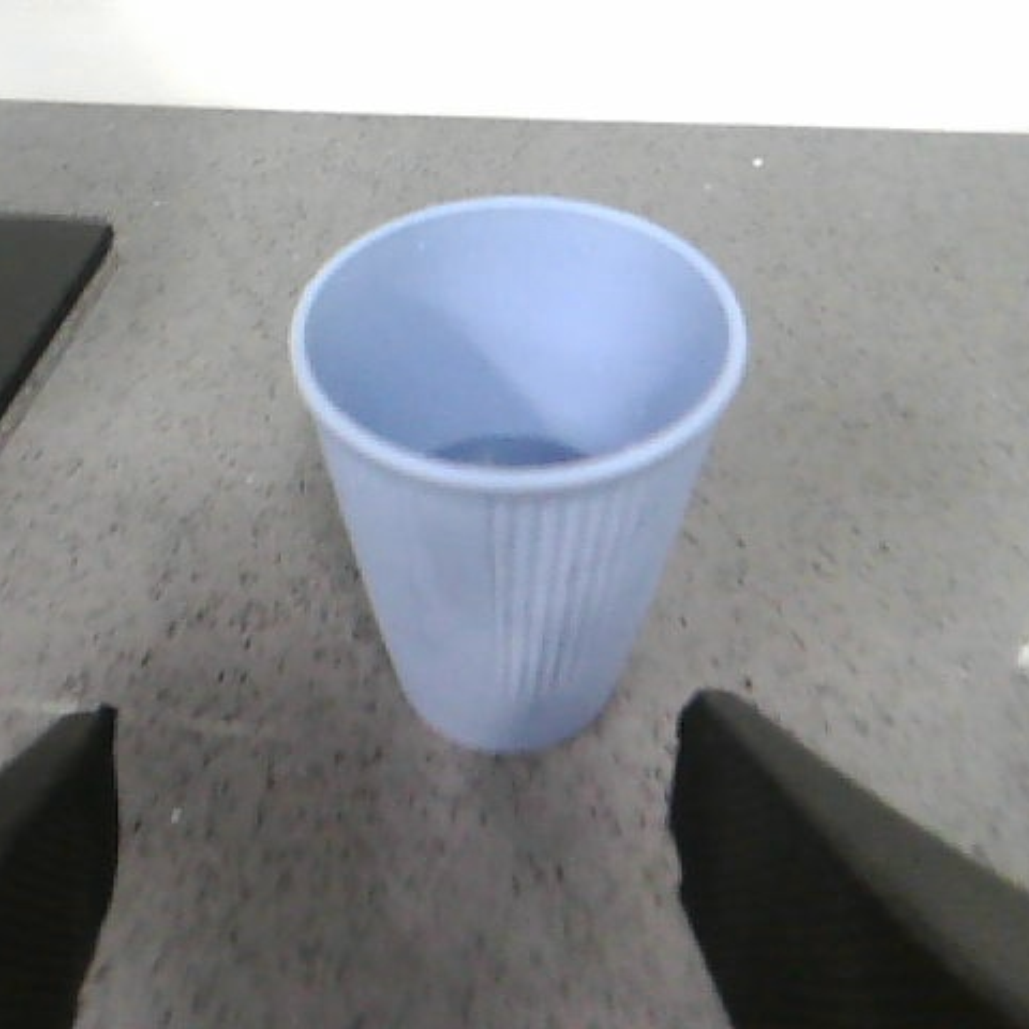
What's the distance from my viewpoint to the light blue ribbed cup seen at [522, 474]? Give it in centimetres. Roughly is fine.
roughly 17 centimetres
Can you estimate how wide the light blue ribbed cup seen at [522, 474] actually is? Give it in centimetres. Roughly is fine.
roughly 7 centimetres
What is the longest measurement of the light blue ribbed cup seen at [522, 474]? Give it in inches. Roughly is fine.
roughly 4 inches
